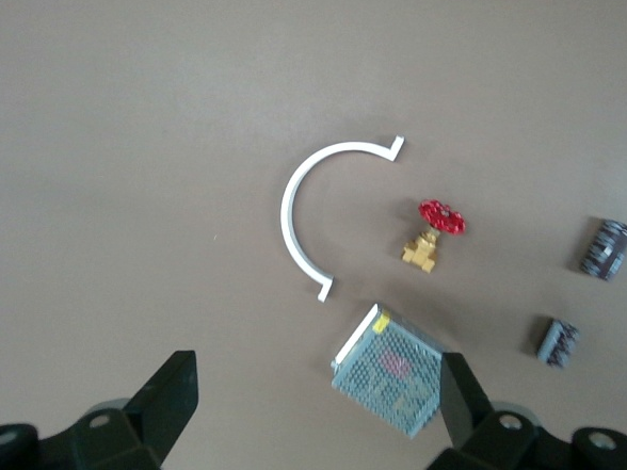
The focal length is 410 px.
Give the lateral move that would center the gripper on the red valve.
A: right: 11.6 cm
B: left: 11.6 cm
A
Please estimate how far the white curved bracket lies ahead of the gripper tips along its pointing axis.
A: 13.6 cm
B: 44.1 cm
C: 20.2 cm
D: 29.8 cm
D
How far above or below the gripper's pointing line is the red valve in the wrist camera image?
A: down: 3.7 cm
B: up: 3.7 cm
B
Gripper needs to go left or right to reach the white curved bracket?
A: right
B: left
B
